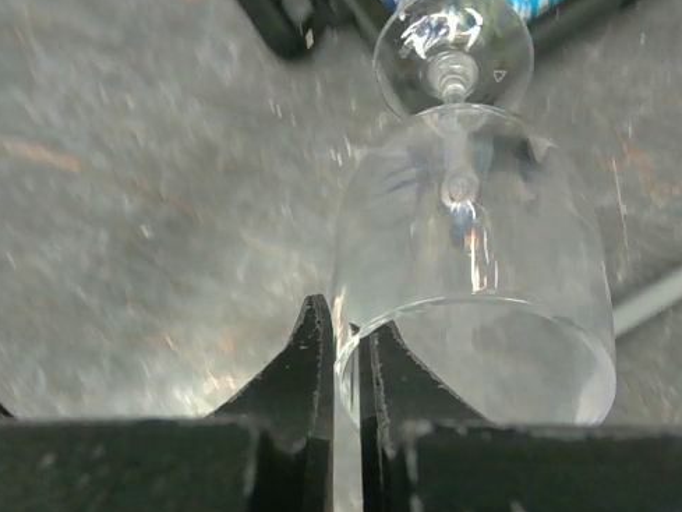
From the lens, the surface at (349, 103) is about 441 millimeters away.
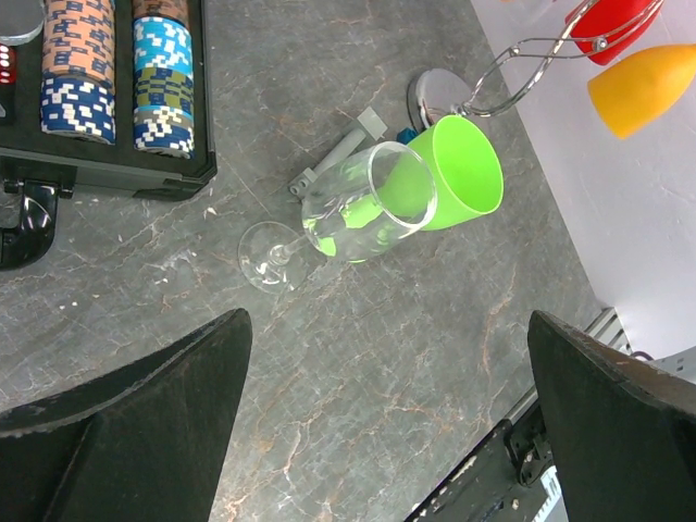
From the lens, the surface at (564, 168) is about 784 millimeters away.
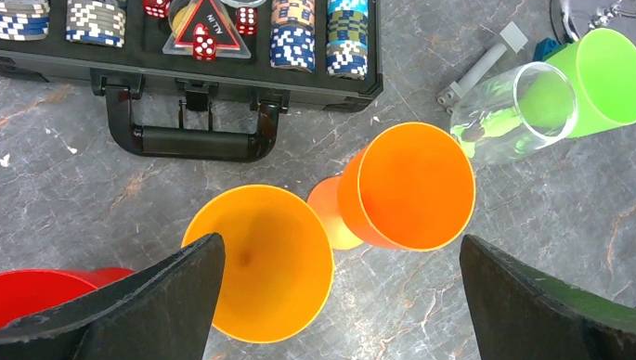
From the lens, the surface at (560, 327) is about 75 millimeters away.
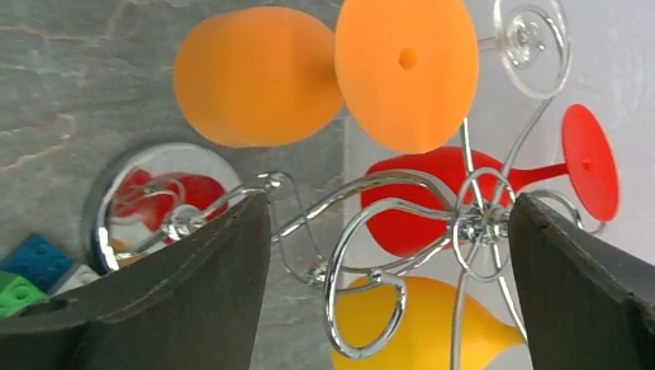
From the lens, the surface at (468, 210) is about 271 millimeters away.
